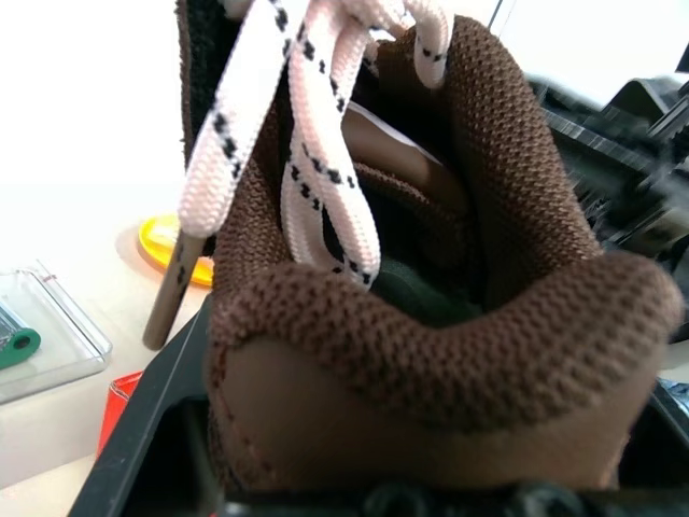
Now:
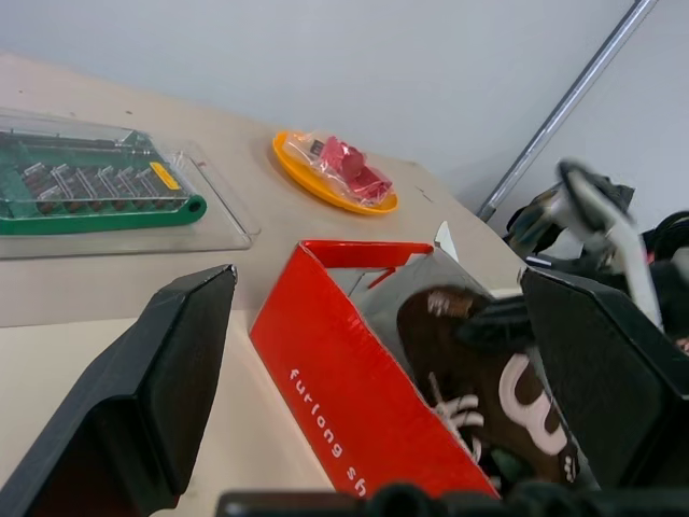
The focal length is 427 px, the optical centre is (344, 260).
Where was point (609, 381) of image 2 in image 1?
on the gripper
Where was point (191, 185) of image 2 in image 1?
[18, 317]
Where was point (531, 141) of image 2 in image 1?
hidden
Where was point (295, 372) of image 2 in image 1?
out of view
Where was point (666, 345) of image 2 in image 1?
on the gripper
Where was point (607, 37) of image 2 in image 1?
hidden
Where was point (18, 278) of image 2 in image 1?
out of view
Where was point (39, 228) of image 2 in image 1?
out of view
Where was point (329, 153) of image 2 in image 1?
hidden
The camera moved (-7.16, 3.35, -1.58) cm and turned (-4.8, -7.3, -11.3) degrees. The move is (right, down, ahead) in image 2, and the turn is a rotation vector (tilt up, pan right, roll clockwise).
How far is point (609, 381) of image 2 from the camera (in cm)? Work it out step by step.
Same point in image 1: it moves with the camera, so can't triangulate
Depth by eye ≈ 7.0 cm
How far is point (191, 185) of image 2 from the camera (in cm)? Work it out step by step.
Same point in image 1: (18, 317)
Lens distortion: small
Corrected for the turn = (18, 317) rotated by (4.8, 7.3, 11.3) degrees = (96, 224)
Parallax in x = 96 - 191 = -95 px
Pixels from centre = 96 - 344 = -248 px
Depth = (focal length * move right - pixels from centre * move ahead) / parallax = (427 * (-7.16) - (-248) * (-1.58)) / (-95) = (-3057.32 - 391.84) / (-95) = -3449.16 / (-95) = 36.3 cm
